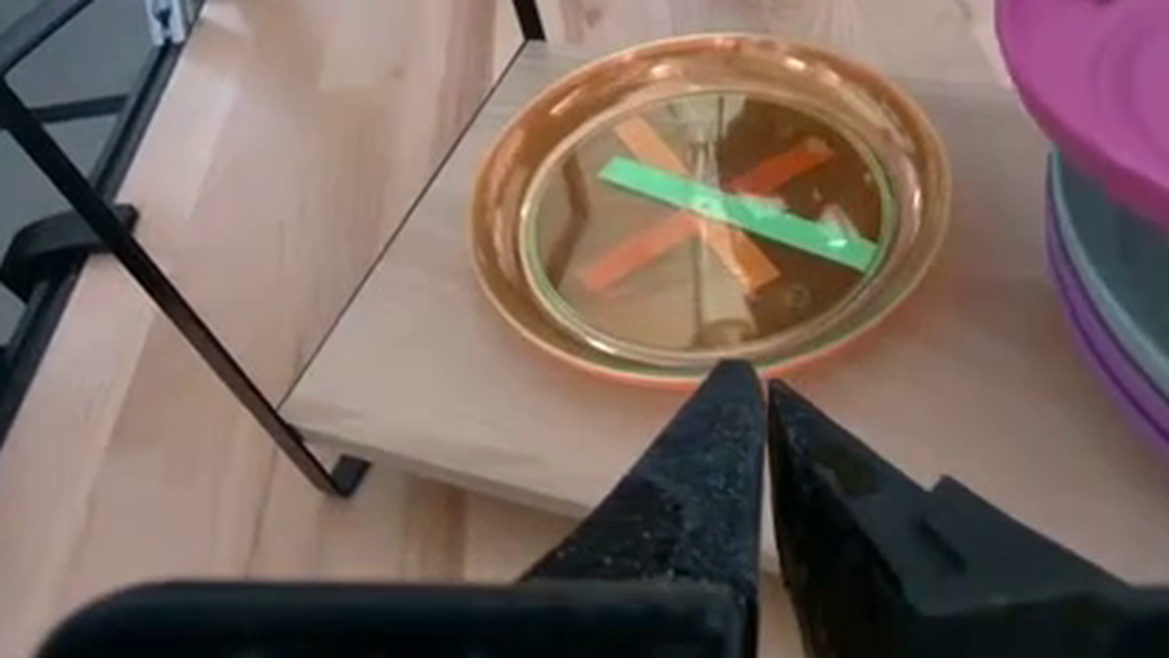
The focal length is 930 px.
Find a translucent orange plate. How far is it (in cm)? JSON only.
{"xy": [715, 184], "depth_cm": 31.8}
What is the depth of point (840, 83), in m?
0.326
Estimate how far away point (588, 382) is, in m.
0.274
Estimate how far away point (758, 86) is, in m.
0.339
